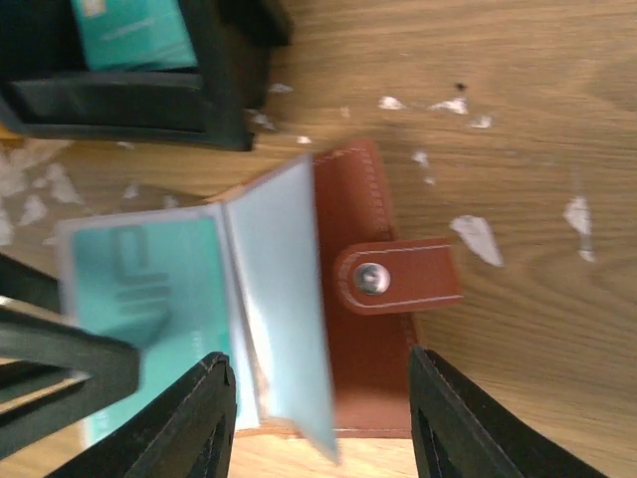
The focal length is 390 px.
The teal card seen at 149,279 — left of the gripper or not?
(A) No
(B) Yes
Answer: (B)
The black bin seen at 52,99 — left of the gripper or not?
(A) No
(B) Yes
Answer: (B)
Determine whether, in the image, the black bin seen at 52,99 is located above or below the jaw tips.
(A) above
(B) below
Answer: (A)
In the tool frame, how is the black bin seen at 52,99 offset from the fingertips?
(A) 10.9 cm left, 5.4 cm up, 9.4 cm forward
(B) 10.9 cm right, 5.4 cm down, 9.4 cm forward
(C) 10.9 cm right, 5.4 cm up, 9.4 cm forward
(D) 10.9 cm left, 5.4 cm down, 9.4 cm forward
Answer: (A)
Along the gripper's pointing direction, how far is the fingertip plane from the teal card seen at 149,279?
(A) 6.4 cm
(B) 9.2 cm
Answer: (A)
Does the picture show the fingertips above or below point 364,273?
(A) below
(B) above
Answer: (A)
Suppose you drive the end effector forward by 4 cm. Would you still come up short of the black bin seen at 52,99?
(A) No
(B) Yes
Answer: (B)
